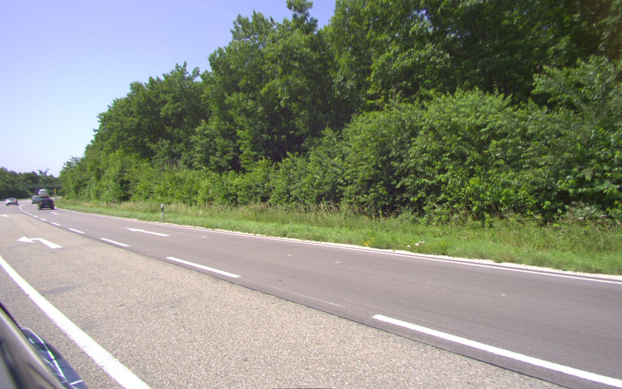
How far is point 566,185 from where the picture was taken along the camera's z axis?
370 inches

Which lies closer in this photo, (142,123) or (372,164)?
(372,164)

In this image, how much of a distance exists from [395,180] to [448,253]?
19.7ft

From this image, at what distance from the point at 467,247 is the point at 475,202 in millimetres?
3926

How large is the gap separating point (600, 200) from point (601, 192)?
44 cm

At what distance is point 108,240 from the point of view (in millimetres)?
11905

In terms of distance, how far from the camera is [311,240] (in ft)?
36.0

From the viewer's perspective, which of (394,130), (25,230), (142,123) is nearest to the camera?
(394,130)

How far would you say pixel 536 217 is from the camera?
9851mm

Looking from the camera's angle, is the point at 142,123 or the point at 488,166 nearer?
the point at 488,166

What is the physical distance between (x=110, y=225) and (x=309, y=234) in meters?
13.2

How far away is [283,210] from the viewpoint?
1556 centimetres

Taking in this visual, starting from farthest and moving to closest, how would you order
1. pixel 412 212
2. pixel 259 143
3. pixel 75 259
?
pixel 259 143, pixel 412 212, pixel 75 259

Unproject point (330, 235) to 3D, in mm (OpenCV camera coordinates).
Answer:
(880, 1446, 11454)

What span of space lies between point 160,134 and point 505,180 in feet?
171

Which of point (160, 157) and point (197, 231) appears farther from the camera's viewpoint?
point (160, 157)

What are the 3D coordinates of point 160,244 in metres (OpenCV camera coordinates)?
(-4.79, 1.64, 10.64)

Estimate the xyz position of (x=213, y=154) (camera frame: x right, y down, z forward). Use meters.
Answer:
(-12.10, -4.92, 42.20)

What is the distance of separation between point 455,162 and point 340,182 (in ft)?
17.0

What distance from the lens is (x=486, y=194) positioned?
1080cm

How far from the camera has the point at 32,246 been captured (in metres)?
10.9

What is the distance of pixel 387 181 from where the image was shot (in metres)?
13.5

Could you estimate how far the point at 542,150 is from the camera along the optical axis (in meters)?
10.2
